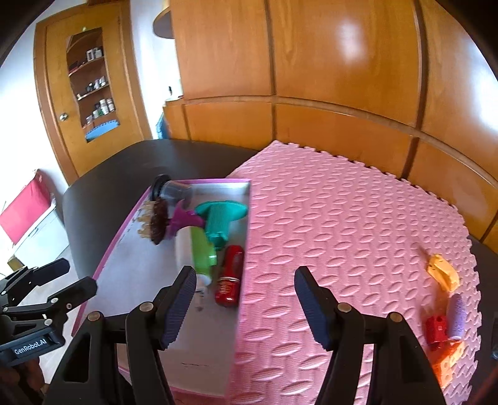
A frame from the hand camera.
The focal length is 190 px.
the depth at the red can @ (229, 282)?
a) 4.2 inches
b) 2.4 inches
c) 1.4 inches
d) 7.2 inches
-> d
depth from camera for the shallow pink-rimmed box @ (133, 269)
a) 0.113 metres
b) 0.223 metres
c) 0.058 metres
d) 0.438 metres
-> b
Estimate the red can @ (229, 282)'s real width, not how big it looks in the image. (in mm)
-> 22 millimetres
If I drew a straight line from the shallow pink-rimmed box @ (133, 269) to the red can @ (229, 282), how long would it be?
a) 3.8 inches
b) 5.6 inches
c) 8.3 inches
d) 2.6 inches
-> b
